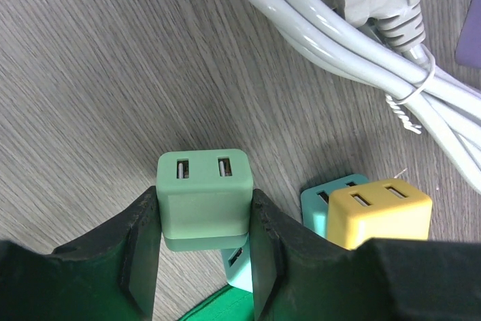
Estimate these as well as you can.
After turning this image a quarter turn clockwise, is the yellow plug at pixel (379, 208) above or below the teal USB plug at pixel (205, 182)?
Answer: below
Were the teal USB plug at pixel (205, 182) swapped with the yellow plug at pixel (379, 208), would the teal USB plug at pixel (205, 182) move toward the left side of the frame?
Answer: no
